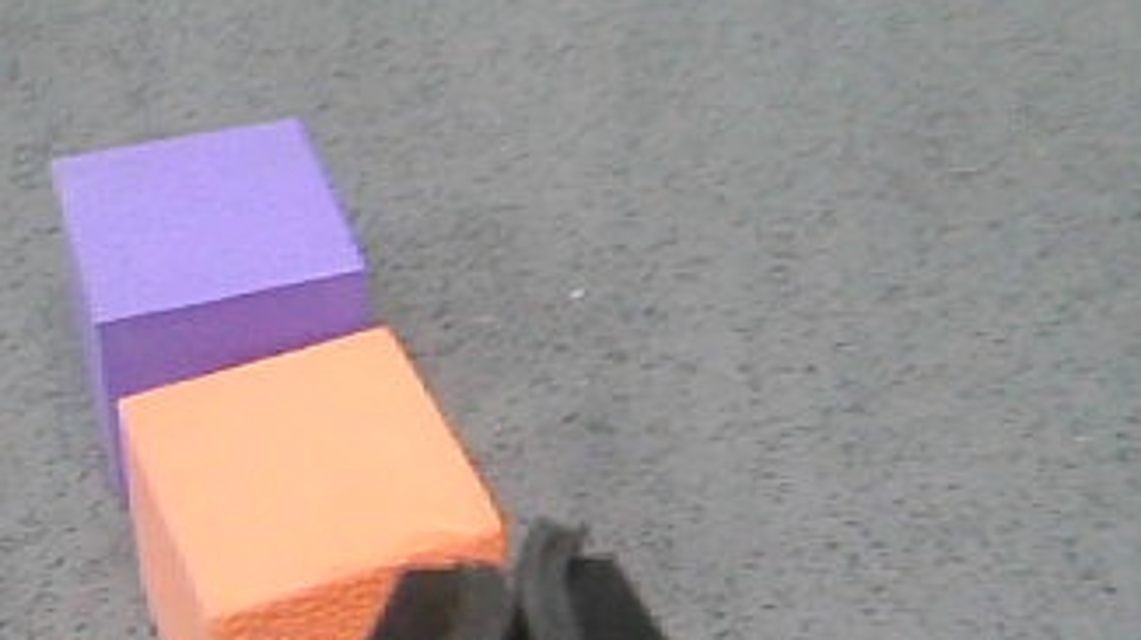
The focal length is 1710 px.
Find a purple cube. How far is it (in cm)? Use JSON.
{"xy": [215, 253], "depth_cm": 38.3}
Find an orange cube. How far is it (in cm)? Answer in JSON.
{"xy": [302, 477], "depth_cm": 33.4}
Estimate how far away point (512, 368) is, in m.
0.45
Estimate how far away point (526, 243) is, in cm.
48.5
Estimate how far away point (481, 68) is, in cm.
54.9
